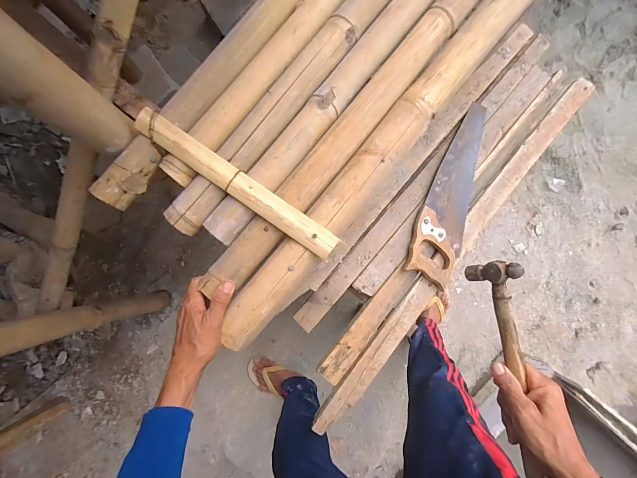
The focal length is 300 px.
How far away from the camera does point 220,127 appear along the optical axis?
0.449 meters

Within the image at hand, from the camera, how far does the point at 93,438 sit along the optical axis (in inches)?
49.39

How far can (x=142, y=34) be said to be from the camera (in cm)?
134.2

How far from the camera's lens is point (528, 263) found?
3.961 feet

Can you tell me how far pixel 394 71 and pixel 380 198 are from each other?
323 millimetres

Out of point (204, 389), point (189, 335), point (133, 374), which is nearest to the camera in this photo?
point (189, 335)

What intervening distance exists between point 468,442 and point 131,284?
1.183 metres

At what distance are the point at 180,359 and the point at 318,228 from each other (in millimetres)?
249

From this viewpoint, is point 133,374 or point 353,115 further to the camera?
point 133,374

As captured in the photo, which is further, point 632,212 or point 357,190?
point 632,212

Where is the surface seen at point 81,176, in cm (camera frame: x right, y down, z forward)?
(-40.6, -10.7, 52.0)

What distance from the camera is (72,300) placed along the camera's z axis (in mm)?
1153

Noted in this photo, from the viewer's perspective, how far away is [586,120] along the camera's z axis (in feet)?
4.065

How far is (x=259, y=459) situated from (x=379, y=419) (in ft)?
1.488

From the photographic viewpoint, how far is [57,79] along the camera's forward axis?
1.029ft

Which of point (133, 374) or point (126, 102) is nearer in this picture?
point (126, 102)

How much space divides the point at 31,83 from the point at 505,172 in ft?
2.947

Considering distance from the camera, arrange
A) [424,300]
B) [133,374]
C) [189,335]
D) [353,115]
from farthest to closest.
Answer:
1. [133,374]
2. [424,300]
3. [353,115]
4. [189,335]

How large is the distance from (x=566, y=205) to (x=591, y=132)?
1.067 feet

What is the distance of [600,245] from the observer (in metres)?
1.220

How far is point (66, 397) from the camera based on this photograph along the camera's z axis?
4.080ft

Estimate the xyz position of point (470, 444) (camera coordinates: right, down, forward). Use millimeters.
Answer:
(281, 378, 558)

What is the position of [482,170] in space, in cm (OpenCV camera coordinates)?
(41.3, -17.2, 76.5)
